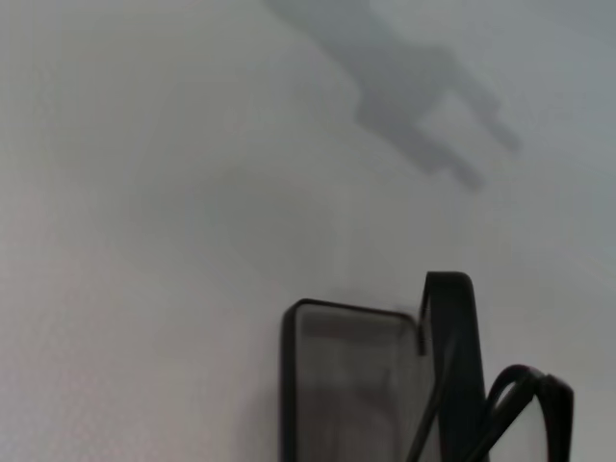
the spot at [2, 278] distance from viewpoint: 20 centimeters
